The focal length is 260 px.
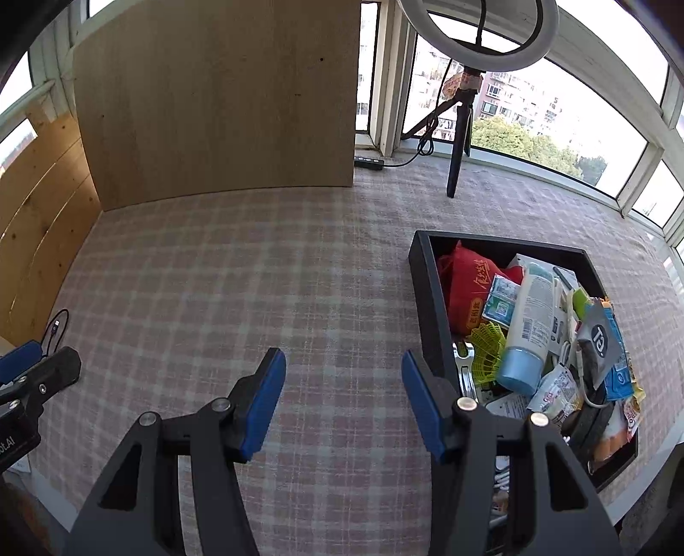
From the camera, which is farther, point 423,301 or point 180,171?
point 180,171

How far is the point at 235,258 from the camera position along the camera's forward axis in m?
0.314

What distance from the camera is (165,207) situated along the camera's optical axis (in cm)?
37.3

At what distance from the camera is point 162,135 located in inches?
11.82

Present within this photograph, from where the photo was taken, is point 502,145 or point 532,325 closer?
point 532,325

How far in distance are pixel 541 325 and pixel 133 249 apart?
0.538 m

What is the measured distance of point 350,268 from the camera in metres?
0.309

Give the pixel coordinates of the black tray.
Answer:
(428, 317)

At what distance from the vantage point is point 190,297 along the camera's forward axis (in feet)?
0.920

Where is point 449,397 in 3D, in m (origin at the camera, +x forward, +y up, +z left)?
(0.078, -0.038, -0.036)

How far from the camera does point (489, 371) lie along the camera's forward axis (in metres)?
0.203

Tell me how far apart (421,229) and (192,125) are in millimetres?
381

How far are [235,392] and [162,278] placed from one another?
299 mm

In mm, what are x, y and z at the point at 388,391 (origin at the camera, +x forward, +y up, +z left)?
(233, -101, -43)

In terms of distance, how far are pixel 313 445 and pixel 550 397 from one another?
0.700 ft

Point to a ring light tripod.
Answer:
(458, 150)

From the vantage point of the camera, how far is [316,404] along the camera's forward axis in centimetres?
22.5

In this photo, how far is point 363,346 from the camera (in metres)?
0.258
